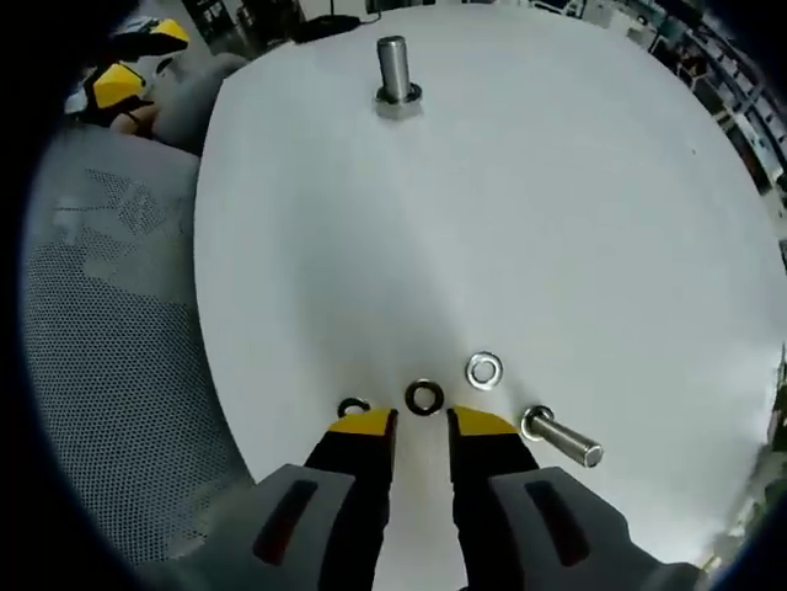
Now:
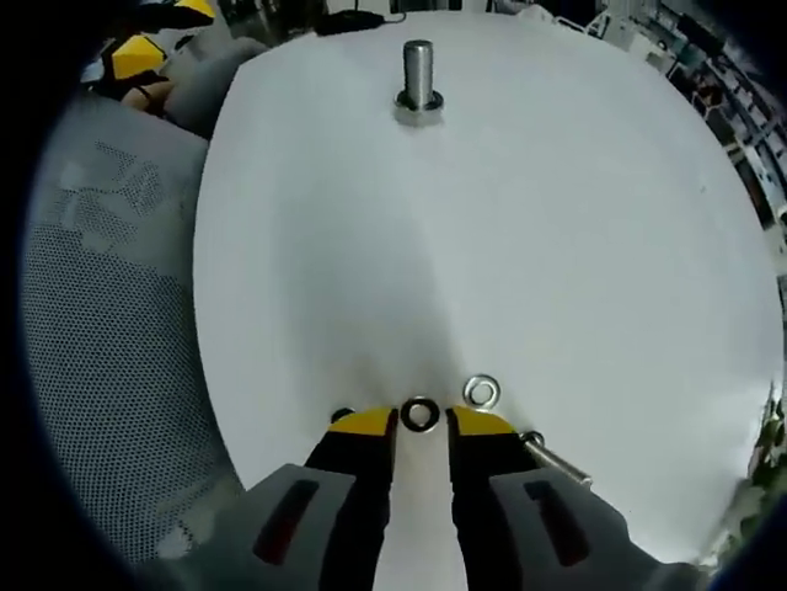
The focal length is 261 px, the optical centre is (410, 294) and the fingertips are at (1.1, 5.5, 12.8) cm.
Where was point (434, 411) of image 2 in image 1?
[438, 395]
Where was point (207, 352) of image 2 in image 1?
[213, 355]
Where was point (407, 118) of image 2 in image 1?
[388, 112]
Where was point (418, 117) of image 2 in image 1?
[398, 110]
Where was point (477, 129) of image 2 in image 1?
[458, 118]
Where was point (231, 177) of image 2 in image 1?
[225, 187]
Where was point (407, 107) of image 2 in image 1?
[387, 102]
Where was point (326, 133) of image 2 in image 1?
[311, 135]
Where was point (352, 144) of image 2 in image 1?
[336, 143]
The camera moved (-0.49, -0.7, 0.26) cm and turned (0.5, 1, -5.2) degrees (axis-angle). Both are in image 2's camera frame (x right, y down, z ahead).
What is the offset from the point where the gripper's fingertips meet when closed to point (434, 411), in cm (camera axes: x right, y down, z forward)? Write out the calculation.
Match in image 1: (438, 395)
Lens distortion: too large to triangulate
Depth ≈ 12.3 cm
Right of the camera ≈ 1.2 cm
Down from the camera ≈ 6.0 cm
Offset = (right, down, depth) - fingertips = (1.2, 6.0, 12.3) - (1.1, 5.5, 12.8) = (0.1, 0.5, -0.5) cm
Would the fingertips close on that exact spot? yes
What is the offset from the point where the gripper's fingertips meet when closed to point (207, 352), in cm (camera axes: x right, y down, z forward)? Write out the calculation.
Match in image 1: (213, 355)
Lens distortion: too large to triangulate
Depth ≈ 13.3 cm
Right of the camera ≈ -13.8 cm
Down from the camera ≈ 4.0 cm
Offset = (right, down, depth) - fingertips = (-13.8, 4.0, 13.3) - (1.1, 5.5, 12.8) = (-14.9, -1.5, 0.5) cm
Would the fingertips close on that exact spot? no
